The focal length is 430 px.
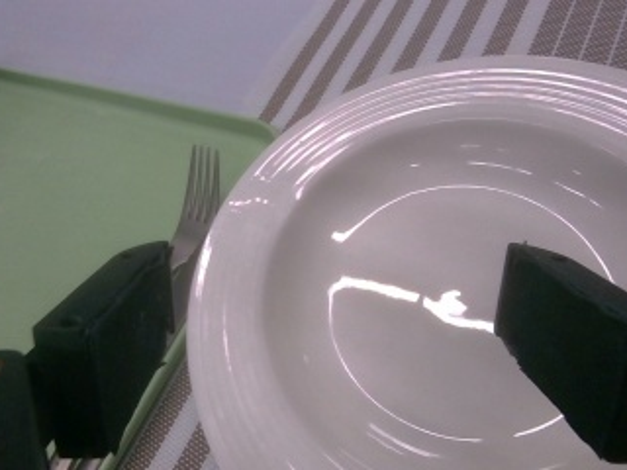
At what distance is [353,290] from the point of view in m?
0.185

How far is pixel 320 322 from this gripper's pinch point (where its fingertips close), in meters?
0.071

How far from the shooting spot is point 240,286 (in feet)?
0.578

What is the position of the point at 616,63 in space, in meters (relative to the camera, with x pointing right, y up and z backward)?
(0.147, 0.083, -0.212)

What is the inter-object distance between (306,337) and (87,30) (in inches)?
15.23

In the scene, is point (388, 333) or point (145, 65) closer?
point (388, 333)

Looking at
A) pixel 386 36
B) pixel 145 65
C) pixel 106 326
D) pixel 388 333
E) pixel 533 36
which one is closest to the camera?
pixel 106 326

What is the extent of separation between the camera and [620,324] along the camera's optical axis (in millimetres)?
68

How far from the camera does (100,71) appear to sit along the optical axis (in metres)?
0.354

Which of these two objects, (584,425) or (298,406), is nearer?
(584,425)

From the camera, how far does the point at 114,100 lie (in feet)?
1.031

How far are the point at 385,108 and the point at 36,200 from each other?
0.248 m

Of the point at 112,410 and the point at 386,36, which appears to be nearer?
the point at 112,410

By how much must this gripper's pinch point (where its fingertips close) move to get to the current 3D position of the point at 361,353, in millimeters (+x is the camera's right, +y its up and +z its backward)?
(15, -41, -58)

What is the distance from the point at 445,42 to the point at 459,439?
8.36 inches

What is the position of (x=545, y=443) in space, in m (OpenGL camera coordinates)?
(0.076, -0.068, -0.142)

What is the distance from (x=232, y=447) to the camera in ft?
0.463

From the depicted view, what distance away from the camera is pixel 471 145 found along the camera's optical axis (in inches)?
7.73

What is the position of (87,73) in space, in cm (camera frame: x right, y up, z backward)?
(-19.6, 14.0, -35.8)

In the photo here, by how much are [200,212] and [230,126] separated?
6.1 cm

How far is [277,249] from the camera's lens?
18.5 centimetres

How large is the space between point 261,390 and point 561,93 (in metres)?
0.170

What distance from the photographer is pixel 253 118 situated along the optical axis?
25.2 cm

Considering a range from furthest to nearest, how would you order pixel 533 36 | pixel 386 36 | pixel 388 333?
pixel 386 36
pixel 533 36
pixel 388 333

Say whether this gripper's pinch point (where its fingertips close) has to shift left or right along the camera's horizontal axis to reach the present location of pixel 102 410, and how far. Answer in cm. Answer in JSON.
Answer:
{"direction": "left", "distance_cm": 3.7}

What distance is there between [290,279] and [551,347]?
114 mm

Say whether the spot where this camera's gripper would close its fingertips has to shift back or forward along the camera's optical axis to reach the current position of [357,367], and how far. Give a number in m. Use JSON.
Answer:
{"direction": "forward", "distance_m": 0.055}
